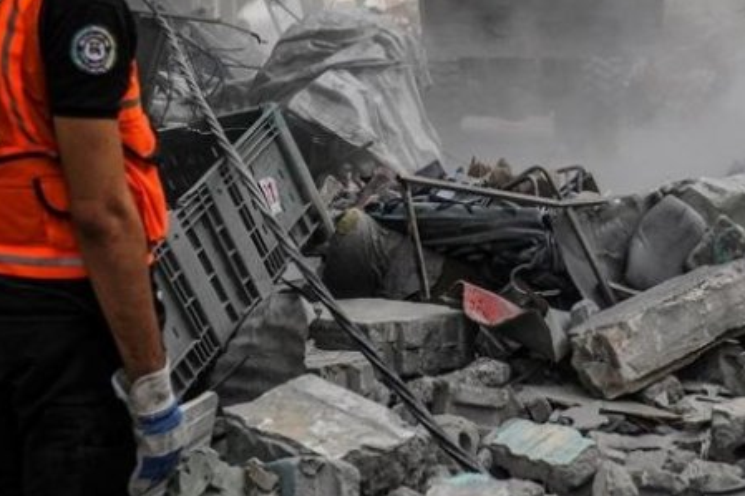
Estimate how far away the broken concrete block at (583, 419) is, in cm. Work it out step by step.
Edges: (550, 416), (607, 424)
True span ≈ 20.1 cm
Span in the image = √((607 − 550)² + (424 − 416)²) = 58 px
Focal length ≈ 1130 px
Distance = focal length × true span / span in the image = 1130 × 20.1 / 58 = 391.6 cm
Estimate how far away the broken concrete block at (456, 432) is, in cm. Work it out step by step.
Edges: (435, 415), (478, 456)
True span ≈ 18.9 cm
Span in the image = √((478 − 435)² + (456 − 415)²) = 59 px
Distance = focal length × true span / span in the image = 1130 × 18.9 / 59 = 362.0 cm
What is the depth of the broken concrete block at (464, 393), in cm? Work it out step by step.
Edges: (413, 391), (516, 391)
True span ≈ 35.7 cm
Span in the image = 516 − 413 = 103 px
Distance = focal length × true span / span in the image = 1130 × 35.7 / 103 = 391.7 cm
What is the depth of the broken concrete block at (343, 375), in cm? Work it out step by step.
Edges: (305, 355), (389, 392)
True span ≈ 30.6 cm
Span in the image = √((389 − 305)² + (392 − 355)²) = 92 px
Distance = focal length × true span / span in the image = 1130 × 30.6 / 92 = 375.8 cm
